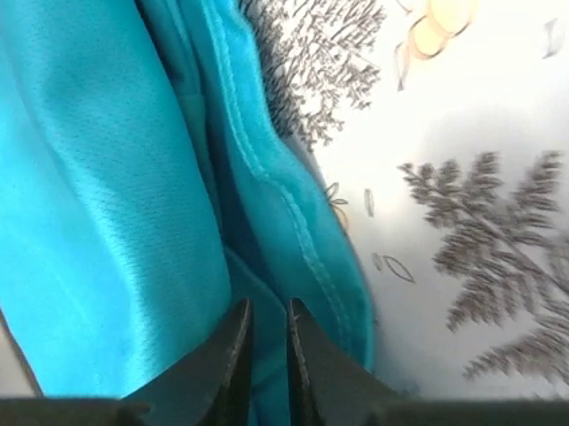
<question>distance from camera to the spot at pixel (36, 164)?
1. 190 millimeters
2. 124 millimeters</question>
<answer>1.</answer>
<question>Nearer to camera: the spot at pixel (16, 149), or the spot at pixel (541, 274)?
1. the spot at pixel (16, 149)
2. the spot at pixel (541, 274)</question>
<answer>2.</answer>
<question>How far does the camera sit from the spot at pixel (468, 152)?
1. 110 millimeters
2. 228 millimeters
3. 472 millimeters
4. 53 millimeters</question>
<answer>1.</answer>
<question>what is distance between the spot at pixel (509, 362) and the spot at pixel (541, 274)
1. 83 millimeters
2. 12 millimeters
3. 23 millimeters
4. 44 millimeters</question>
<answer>3.</answer>
